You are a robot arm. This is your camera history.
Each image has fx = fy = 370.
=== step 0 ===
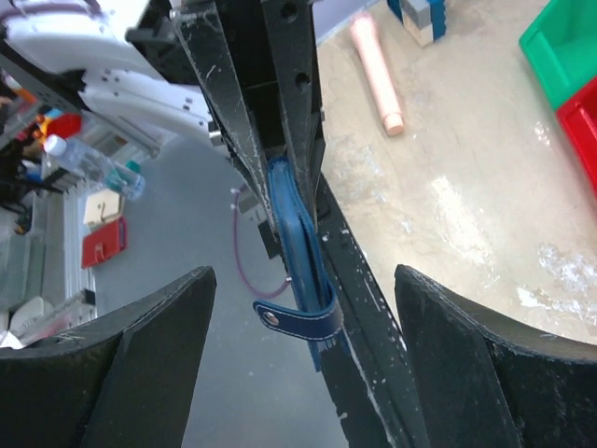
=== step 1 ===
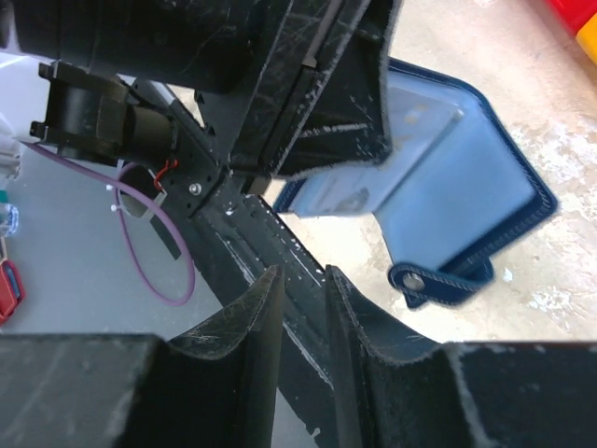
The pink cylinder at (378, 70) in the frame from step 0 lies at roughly 55.1 centimeters from the camera.
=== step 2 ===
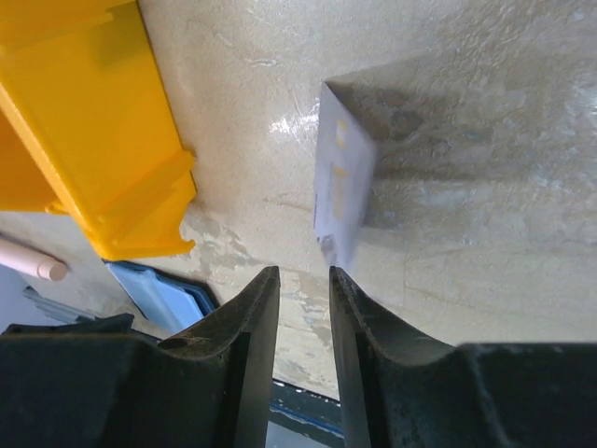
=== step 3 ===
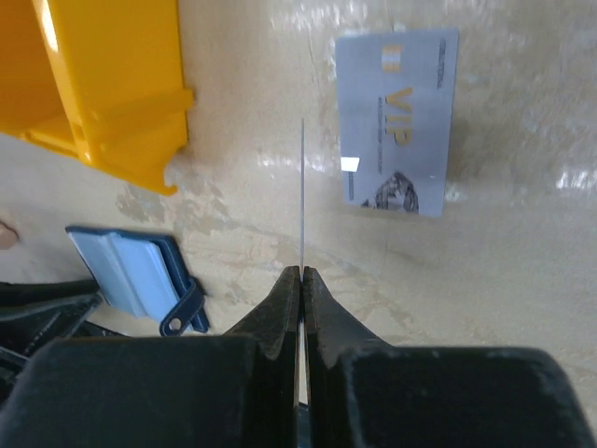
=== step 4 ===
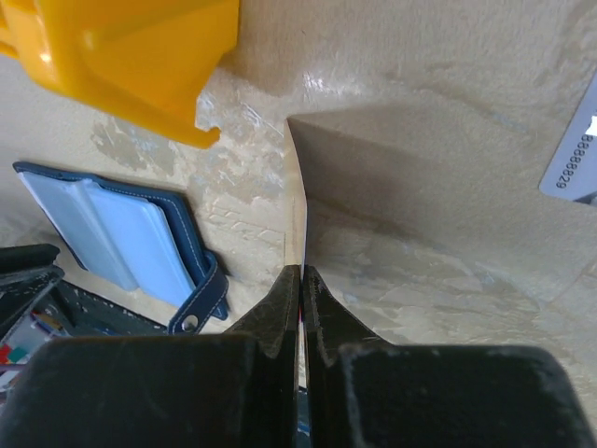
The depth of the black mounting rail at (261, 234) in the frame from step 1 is 37.2 centimeters.
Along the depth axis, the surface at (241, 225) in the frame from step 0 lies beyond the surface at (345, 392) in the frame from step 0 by 16.1 centimeters.
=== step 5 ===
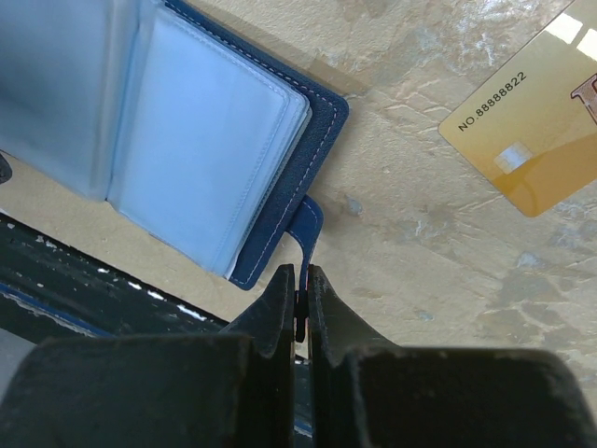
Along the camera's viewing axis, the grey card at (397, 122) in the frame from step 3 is 17.3 centimeters out.
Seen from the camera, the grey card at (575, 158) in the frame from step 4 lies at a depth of 10.5 centimeters.
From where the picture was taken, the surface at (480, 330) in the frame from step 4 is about 16.3 centimeters away.
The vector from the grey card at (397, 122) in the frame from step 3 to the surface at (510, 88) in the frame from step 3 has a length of 4.8 centimeters.
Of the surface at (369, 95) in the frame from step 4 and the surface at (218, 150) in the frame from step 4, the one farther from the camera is the surface at (218, 150) in the frame from step 4.
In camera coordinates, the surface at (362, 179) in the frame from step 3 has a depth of 19.6 centimeters.
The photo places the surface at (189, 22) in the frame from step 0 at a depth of 17.2 centimeters.
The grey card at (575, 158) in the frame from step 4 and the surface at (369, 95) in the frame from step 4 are 6.4 centimeters apart.
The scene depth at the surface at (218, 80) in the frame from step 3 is 20.7 centimeters.
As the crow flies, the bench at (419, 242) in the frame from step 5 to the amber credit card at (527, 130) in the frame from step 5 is 5.9 centimeters.
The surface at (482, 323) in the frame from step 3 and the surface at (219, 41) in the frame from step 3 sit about 21.1 centimeters from each other.
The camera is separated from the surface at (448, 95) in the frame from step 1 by 18.2 centimeters.
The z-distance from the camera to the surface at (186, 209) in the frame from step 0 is 67.5 centimeters.
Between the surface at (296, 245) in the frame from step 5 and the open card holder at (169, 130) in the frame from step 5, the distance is 7.4 centimeters.
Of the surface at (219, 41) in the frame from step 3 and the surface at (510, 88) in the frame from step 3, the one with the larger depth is the surface at (219, 41) in the frame from step 3.
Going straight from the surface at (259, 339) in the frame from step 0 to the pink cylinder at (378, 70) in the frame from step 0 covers 43.4 centimeters.
